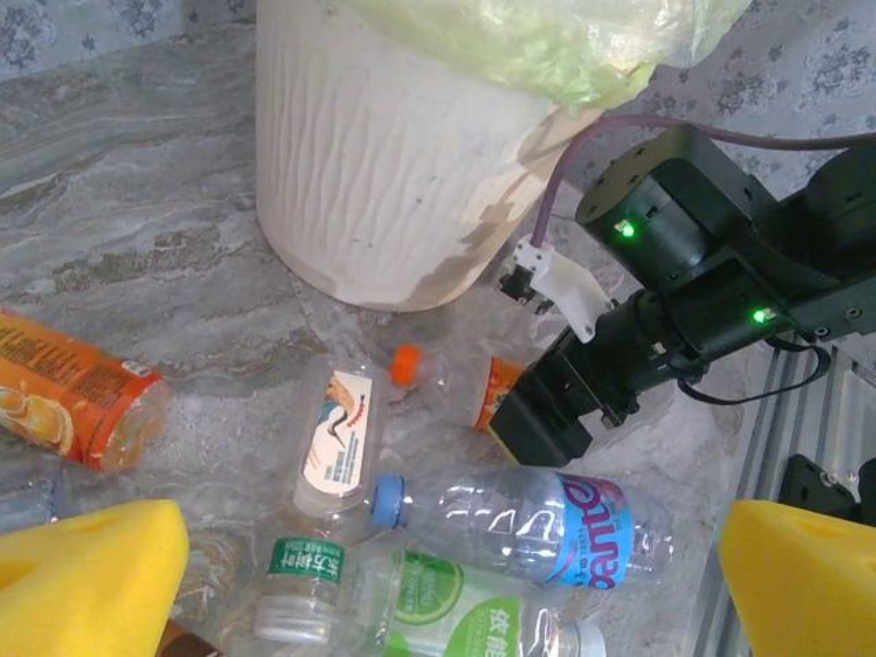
**Question:** Which way, right or left, would the blue-label bottle seen at (548, 520) travel in the picture if someone kicked it straight at the orange-filled bottle seen at (69, 397)?
a) left
b) right
**Answer:** a

**Question:** Is the blue-label bottle seen at (548, 520)'s pixel column index in the image lower than the orange-filled bottle seen at (69, 397)'s?
a) yes
b) no
**Answer:** b

